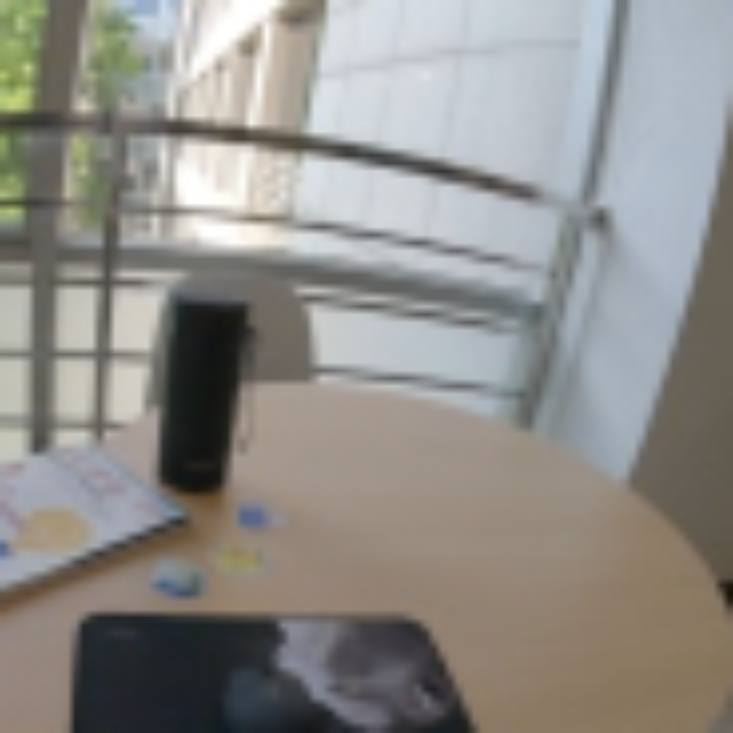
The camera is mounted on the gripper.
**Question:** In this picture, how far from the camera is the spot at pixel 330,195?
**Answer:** About 1.96 m

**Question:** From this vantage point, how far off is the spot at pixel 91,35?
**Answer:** About 1.62 m

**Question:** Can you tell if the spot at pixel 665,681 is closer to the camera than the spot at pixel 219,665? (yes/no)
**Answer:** No

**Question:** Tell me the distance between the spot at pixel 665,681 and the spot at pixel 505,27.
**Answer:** About 2.61 m

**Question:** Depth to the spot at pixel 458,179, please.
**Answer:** About 1.90 m

